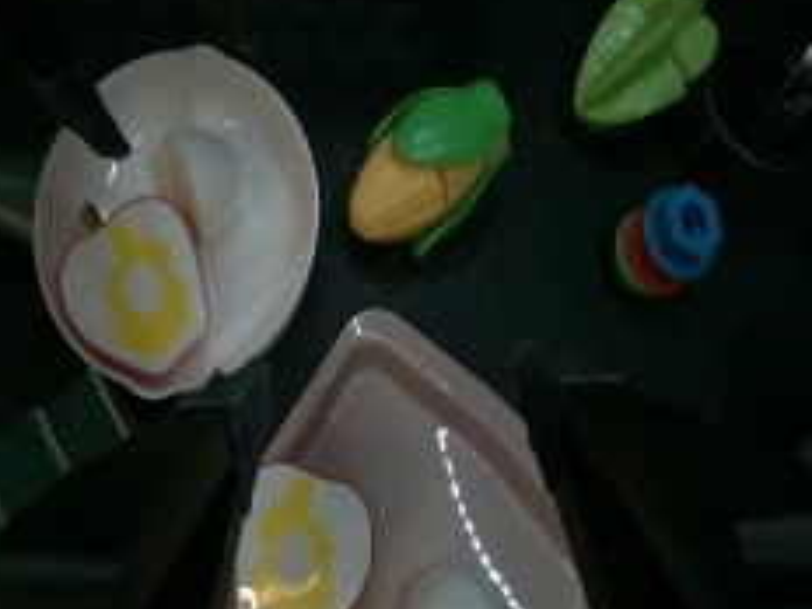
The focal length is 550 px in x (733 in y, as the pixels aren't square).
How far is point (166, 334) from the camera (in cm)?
22.8
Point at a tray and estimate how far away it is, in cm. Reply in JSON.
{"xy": [442, 449], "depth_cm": 24.5}
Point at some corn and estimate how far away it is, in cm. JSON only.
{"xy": [435, 162], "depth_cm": 24.3}
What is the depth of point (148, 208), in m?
0.23
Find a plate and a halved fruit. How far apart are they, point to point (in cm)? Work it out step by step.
Plate: at (197, 120), depth ≈ 26.3 cm
Halved fruit: at (295, 554), depth ≈ 21.0 cm
Offset in the image plane ≈ 14.8 cm
Depth offset = 26.3 − 21.0 = 5.3 cm
Distance = √(offset in the image plane² + depth offset²) = √(14.8² + 5.3²) = 15.7 cm
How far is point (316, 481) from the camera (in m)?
0.22
